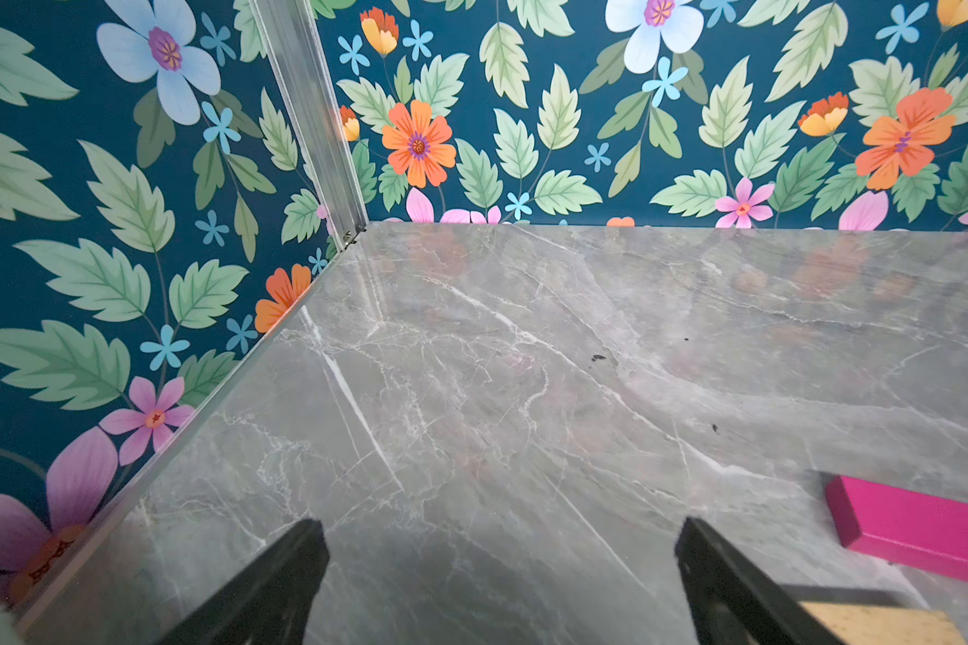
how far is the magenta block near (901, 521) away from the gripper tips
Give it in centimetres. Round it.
about 19 centimetres
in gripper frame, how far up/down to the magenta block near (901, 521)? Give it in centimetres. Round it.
down by 6 centimetres
